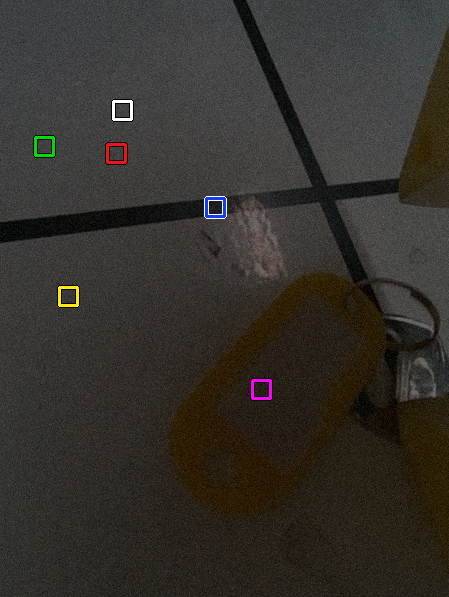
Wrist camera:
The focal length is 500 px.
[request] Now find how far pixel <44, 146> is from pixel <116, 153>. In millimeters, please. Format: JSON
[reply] {"answer_mm": 13}
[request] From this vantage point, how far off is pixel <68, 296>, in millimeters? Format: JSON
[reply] {"answer_mm": 82}
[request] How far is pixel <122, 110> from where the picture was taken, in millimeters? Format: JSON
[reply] {"answer_mm": 101}
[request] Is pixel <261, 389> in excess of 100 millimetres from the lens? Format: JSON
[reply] {"answer": false}
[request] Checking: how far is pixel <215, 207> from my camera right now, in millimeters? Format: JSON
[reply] {"answer_mm": 98}
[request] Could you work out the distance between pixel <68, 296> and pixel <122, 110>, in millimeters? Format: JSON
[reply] {"answer_mm": 42}
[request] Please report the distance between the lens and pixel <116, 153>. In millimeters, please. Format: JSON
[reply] {"answer_mm": 96}
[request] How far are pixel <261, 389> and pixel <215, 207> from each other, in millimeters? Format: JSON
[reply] {"answer_mm": 37}
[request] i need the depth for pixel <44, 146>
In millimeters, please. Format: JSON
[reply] {"answer_mm": 92}
